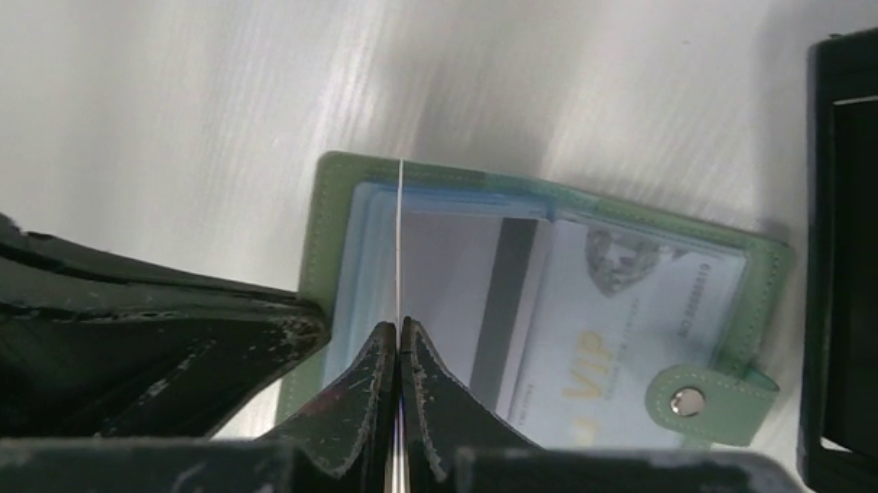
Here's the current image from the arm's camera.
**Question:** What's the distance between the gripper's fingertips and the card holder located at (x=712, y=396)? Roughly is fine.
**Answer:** about 10cm

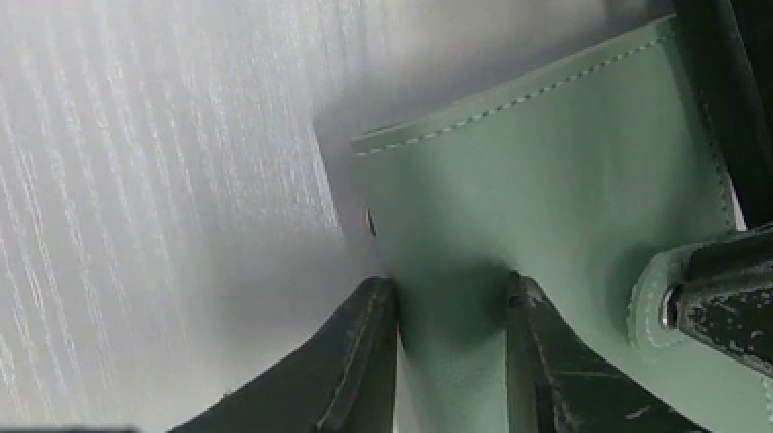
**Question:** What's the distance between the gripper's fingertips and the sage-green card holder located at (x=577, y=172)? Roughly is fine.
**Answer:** about 3cm

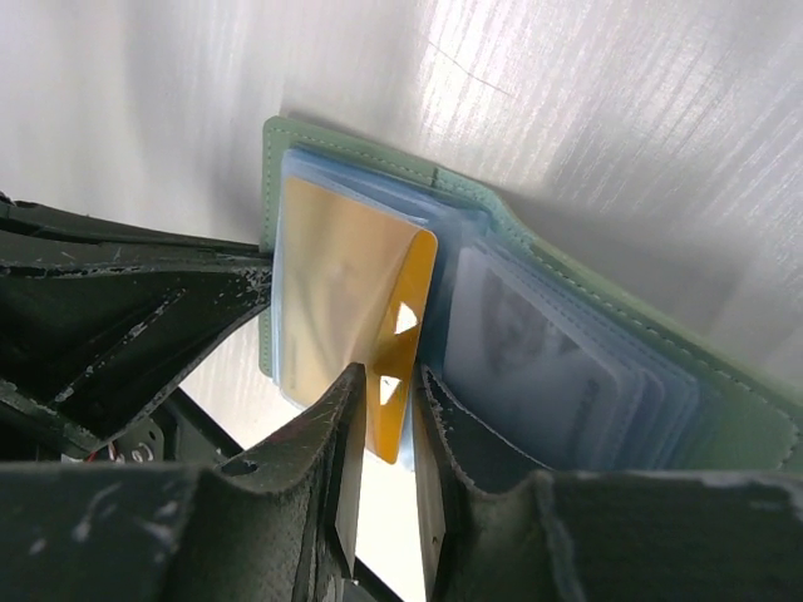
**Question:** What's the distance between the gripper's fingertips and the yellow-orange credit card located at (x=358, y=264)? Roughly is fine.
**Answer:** about 3cm

